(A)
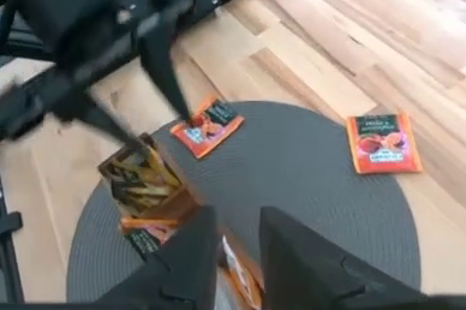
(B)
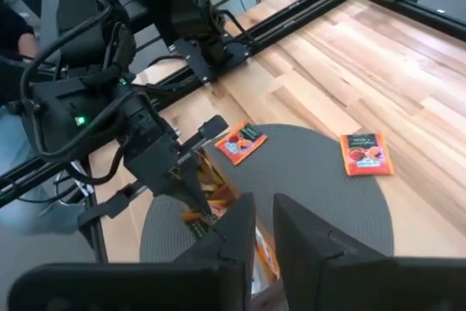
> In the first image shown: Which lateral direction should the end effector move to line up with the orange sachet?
right
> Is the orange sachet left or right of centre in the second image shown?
right
